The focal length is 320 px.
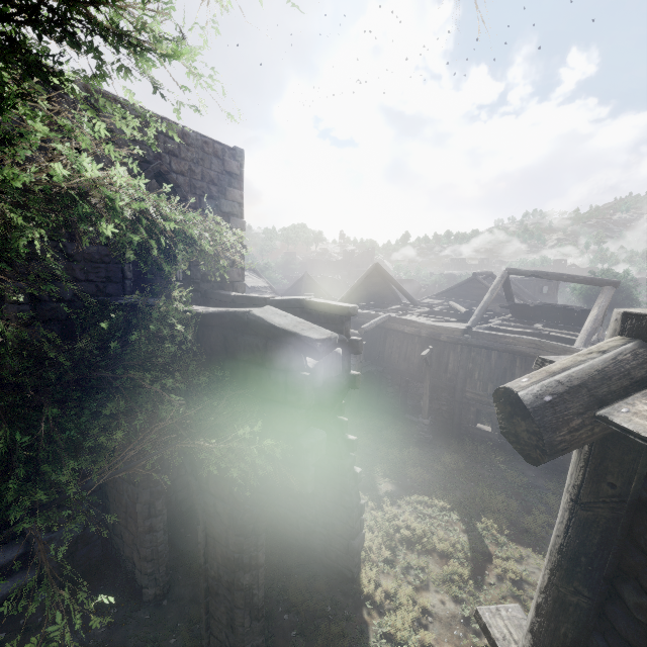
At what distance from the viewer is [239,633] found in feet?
17.9

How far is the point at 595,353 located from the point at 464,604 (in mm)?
9097

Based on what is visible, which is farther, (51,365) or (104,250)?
(104,250)

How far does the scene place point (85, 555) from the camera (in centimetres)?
767

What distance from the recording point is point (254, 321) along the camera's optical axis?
446 cm

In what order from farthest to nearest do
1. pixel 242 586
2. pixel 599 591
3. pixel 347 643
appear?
pixel 347 643 → pixel 242 586 → pixel 599 591

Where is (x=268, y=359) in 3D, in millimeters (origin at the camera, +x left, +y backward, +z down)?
(750, -4402, 488)

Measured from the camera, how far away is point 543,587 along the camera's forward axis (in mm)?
2701

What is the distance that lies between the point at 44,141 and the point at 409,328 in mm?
16173

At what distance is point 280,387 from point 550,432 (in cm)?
311

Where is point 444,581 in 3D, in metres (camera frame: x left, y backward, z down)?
(-3.24, -8.67, 6.92)

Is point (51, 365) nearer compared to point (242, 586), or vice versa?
point (51, 365)

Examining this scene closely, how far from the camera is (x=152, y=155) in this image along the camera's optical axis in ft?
26.5

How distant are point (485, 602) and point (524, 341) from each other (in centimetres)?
1004

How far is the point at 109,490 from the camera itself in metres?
7.60

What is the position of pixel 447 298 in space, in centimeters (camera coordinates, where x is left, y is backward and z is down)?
(-1269, -3316, -254)

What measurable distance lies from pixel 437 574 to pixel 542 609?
777 cm

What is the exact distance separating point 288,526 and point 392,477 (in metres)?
5.49

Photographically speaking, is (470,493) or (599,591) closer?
(599,591)

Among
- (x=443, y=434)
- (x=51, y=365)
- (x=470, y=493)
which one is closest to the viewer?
(x=51, y=365)

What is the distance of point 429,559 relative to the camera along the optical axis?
30.7ft

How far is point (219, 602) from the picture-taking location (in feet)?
18.9

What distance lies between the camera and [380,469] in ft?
43.8
